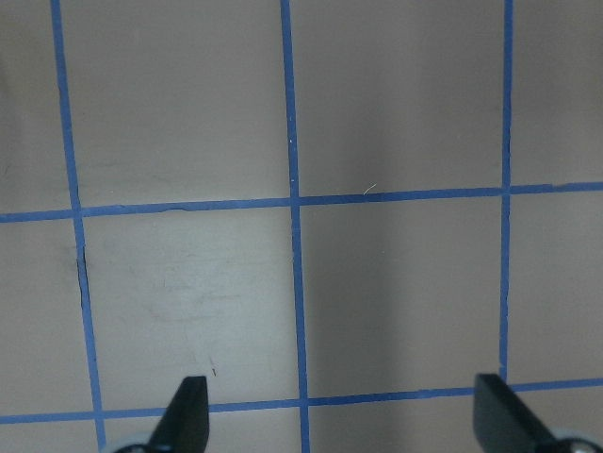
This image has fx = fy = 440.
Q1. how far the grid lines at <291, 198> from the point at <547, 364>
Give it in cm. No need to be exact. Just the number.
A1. 37

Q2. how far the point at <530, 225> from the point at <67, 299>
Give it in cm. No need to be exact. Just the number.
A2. 54

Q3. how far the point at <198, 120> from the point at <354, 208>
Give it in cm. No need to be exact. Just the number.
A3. 20

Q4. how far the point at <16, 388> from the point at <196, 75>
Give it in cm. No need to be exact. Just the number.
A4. 41

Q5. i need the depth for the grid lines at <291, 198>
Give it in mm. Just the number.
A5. 488

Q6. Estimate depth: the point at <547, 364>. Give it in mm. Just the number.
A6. 525

